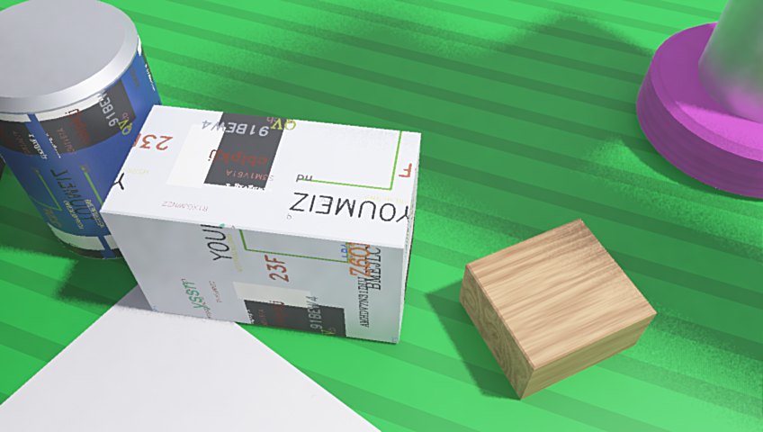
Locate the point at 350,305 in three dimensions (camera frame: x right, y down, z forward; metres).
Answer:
(-0.014, 0.039, 0.289)

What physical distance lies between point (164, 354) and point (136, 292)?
3.8cm

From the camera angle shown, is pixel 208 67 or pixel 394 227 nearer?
pixel 394 227

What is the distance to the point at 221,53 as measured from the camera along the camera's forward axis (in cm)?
44.1

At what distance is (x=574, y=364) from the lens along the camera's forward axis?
11.44 inches

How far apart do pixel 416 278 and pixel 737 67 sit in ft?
0.65

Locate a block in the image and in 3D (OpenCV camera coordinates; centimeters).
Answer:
(552, 306), at (7.4, 3.9, 28.8)

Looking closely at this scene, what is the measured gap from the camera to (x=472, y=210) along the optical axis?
362 millimetres

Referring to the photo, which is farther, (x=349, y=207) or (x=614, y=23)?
(x=614, y=23)

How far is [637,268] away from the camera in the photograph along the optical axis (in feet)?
1.11

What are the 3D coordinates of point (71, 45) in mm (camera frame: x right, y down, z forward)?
(-128, -70, 274)

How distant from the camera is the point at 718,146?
349mm

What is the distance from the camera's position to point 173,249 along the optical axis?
273 mm

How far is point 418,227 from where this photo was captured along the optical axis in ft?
1.16

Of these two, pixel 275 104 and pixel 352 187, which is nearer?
pixel 352 187

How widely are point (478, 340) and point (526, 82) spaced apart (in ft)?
0.62

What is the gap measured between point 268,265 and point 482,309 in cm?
9.9

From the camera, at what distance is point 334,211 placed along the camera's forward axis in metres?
0.26
